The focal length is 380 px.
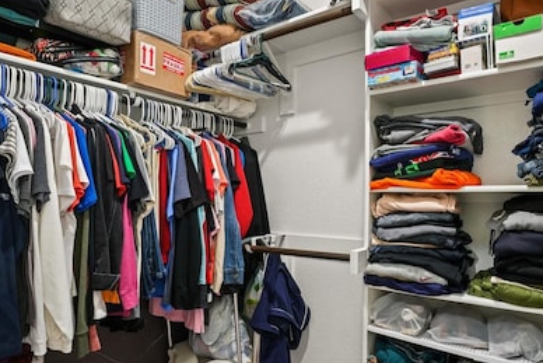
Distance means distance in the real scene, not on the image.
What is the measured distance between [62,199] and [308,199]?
1187 mm

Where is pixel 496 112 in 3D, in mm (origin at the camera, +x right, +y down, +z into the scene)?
(909, -275, 1524)

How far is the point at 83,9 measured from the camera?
1529mm

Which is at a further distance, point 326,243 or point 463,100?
point 326,243

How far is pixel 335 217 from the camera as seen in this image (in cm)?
196

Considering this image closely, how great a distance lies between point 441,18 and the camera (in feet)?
4.62

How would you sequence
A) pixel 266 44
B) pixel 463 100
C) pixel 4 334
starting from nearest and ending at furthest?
pixel 4 334
pixel 463 100
pixel 266 44

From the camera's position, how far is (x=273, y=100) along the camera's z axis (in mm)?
2205

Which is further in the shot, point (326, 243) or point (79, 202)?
point (326, 243)

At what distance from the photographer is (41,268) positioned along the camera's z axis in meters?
1.25

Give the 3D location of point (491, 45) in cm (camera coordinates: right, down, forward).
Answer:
(75, -46, 129)

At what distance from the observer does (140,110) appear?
76.7 inches

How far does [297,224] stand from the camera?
2.10m

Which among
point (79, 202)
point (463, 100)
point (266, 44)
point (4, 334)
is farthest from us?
point (266, 44)

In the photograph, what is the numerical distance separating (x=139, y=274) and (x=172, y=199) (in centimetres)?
33

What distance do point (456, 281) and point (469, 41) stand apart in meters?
0.84

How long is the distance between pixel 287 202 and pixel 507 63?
1242 mm

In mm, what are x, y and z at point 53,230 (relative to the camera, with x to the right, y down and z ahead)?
(-721, 165, 1269)

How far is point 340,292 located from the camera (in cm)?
192

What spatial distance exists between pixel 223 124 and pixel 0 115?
113cm

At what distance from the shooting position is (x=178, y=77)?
191 cm

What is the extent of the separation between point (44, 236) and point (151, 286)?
476 mm
